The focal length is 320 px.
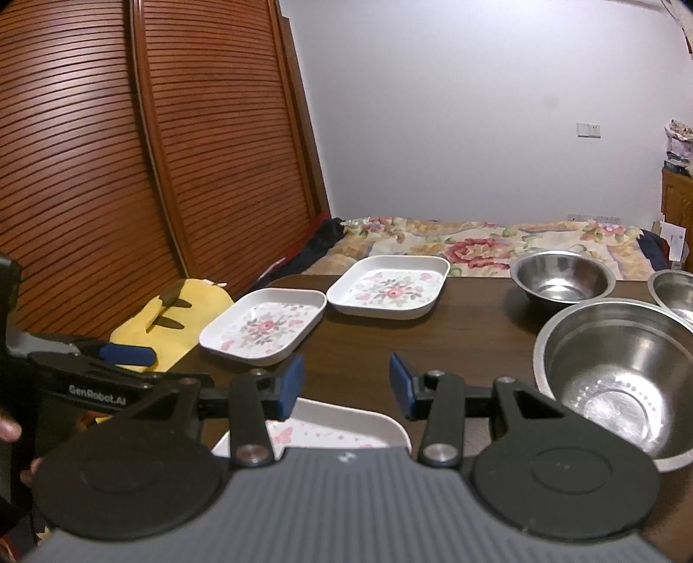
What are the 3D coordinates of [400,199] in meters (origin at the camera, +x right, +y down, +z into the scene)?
(0.355, -0.585, 2.133)

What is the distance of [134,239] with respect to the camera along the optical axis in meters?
0.696

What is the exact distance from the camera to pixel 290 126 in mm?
1199

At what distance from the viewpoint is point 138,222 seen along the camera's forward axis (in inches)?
27.62

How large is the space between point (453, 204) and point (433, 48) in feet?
3.434

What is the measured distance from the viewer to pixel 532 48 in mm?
1259

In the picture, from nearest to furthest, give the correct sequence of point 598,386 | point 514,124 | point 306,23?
1. point 598,386
2. point 514,124
3. point 306,23

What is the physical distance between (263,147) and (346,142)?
3.873 feet

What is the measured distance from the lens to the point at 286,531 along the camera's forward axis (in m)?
0.037

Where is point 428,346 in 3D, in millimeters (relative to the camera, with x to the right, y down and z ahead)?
(78, 61, 302)

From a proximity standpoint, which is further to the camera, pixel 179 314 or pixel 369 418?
pixel 179 314

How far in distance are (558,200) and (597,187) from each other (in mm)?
293

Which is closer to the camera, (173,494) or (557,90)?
(173,494)

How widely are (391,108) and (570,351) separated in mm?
2041

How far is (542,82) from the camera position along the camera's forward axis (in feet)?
4.411

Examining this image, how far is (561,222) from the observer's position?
3.701 feet

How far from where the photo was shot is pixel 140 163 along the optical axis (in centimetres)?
67.8
